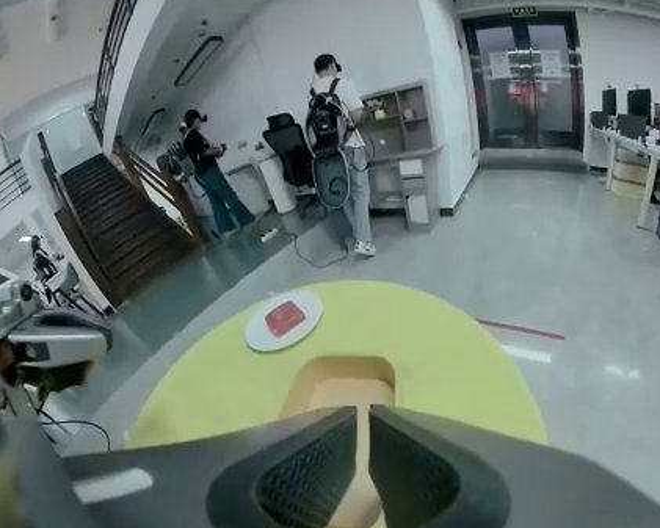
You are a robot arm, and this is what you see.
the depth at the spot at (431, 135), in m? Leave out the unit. 1.84
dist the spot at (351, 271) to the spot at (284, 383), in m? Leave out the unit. 1.58
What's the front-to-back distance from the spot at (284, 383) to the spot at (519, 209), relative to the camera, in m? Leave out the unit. 1.61
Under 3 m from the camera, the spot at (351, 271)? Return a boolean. true
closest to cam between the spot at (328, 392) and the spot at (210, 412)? spot at (328, 392)
